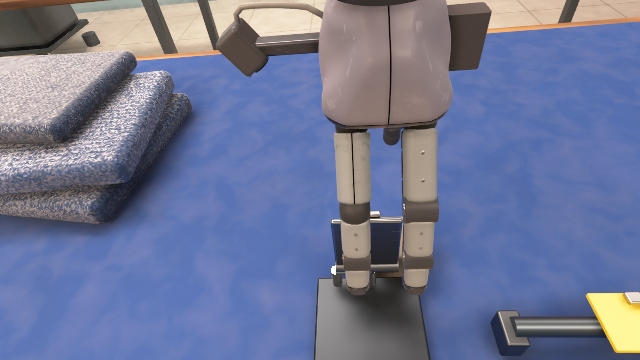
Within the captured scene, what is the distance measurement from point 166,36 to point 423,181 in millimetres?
2142

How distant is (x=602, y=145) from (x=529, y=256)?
0.270 meters

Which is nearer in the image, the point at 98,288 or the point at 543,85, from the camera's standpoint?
the point at 98,288

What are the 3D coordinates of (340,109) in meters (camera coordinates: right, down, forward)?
(0.010, -0.035, 0.173)

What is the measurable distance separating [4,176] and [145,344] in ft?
1.117

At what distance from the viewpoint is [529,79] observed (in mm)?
702

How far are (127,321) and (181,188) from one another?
221mm

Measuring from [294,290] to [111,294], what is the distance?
9.41 inches

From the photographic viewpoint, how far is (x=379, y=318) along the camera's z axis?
0.386 metres

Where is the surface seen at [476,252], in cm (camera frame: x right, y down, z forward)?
(19.8, 9.2, 44.1)

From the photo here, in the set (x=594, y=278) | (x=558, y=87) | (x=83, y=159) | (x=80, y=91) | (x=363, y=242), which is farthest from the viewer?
(x=558, y=87)

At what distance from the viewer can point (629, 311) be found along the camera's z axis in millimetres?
329

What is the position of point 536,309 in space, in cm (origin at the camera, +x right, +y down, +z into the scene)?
(23.9, 14.3, 38.4)

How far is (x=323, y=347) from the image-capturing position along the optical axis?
371 mm

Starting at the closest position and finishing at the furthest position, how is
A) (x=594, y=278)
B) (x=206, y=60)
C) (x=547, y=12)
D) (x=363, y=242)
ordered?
(x=363, y=242) → (x=594, y=278) → (x=206, y=60) → (x=547, y=12)

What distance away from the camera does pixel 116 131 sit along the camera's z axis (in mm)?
553

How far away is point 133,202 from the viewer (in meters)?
0.565

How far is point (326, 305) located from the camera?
403 millimetres

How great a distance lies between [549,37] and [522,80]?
219 mm

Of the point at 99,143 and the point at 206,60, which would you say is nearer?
the point at 99,143

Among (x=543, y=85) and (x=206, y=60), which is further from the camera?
(x=206, y=60)

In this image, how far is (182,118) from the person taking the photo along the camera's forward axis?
0.699m

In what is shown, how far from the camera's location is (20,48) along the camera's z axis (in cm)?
276.5
